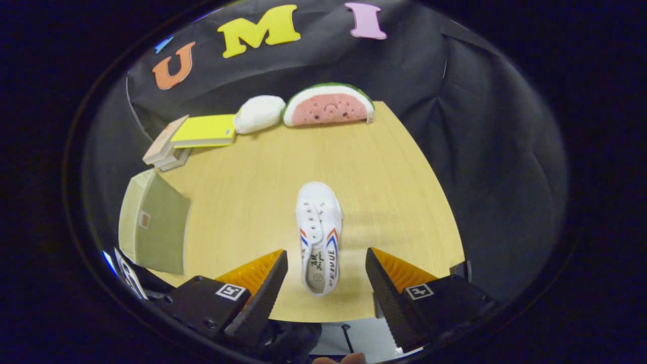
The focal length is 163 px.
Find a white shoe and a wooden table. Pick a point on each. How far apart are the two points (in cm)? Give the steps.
White shoe: at (319, 237), depth ~ 23.2 cm
Wooden table: at (395, 202), depth ~ 30.6 cm
Offset in the image plane ~ 15.6 cm
Depth offset = 30.6 - 23.2 = 7.4 cm
Total distance = sqrt(offset in the image plane**2 + depth offset**2) = sqrt(15.6**2 + 7.4**2) = 17.3 cm
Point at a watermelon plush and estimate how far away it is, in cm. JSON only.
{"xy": [328, 105], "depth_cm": 41.7}
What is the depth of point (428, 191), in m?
0.31
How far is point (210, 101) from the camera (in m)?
0.52
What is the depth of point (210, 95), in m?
0.48
